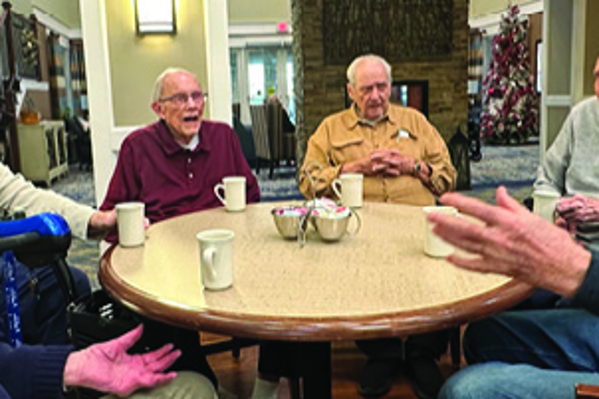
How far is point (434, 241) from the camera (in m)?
1.58
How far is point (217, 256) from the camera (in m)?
1.37
